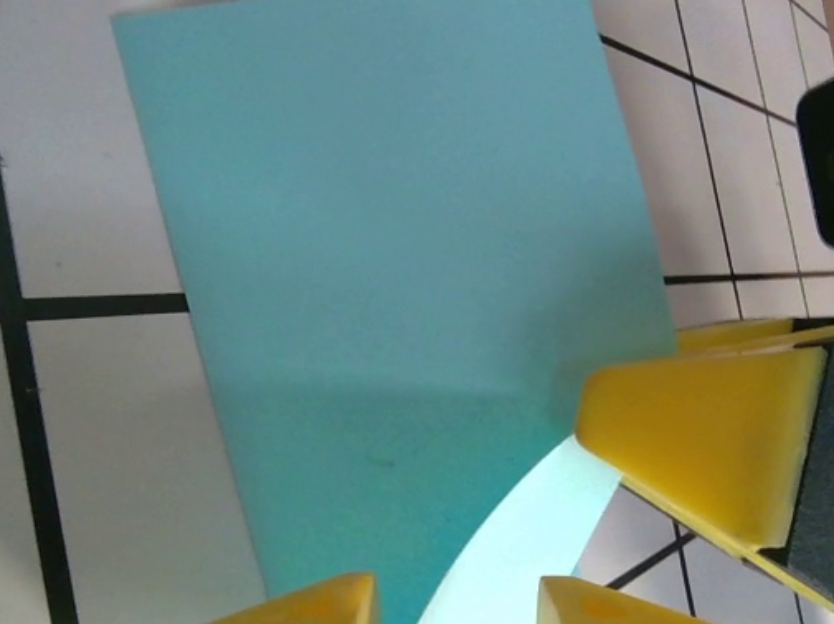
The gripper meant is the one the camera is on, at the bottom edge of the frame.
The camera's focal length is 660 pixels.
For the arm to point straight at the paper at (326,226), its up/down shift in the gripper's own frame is 3.7 centimeters up.
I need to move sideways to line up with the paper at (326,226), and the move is 2.8 centimeters to the left.
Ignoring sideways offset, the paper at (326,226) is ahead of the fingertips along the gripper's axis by 7.2 centimeters.
